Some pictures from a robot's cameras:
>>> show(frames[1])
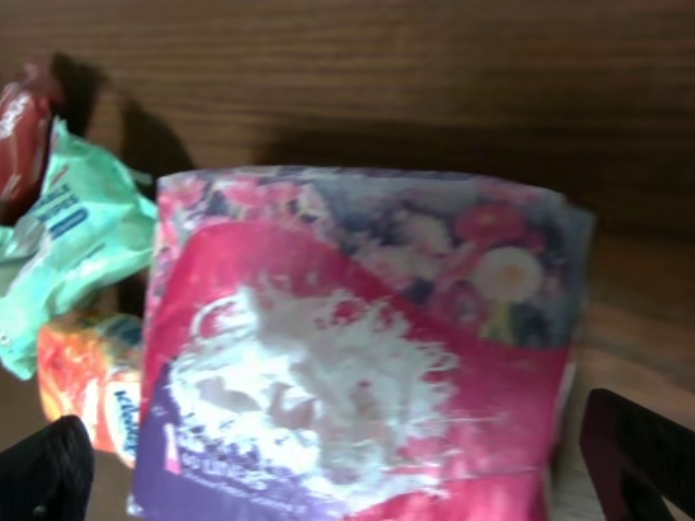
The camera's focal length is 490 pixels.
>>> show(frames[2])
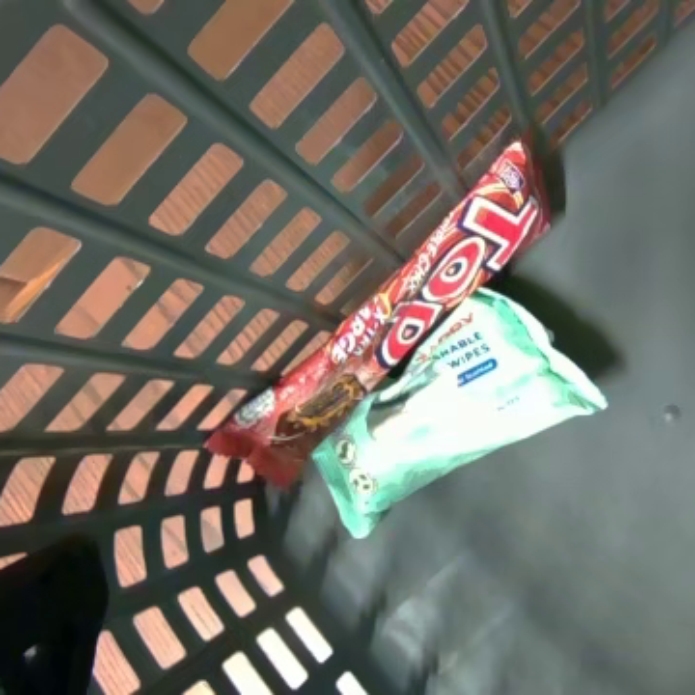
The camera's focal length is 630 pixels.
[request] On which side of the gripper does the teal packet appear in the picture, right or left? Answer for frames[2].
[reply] right
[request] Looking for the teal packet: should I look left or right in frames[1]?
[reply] left
